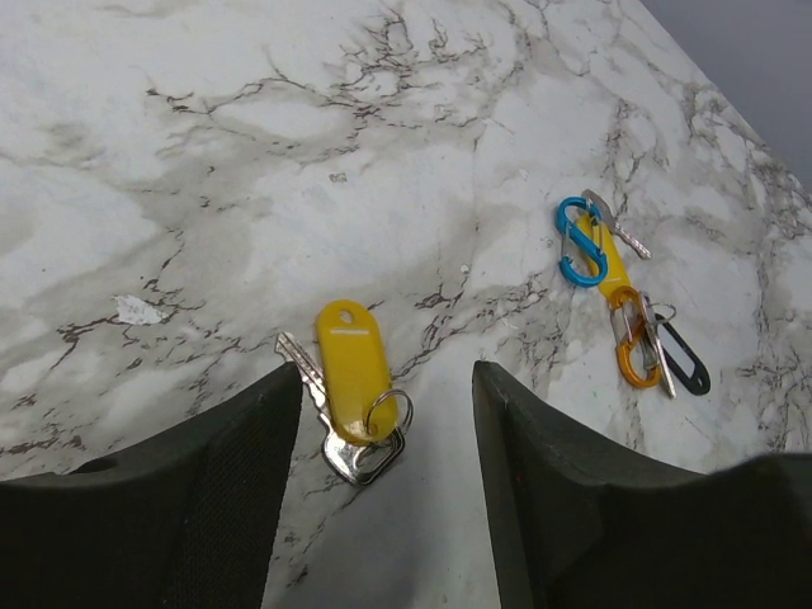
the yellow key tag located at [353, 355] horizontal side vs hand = Left
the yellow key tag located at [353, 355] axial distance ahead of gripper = 10 mm
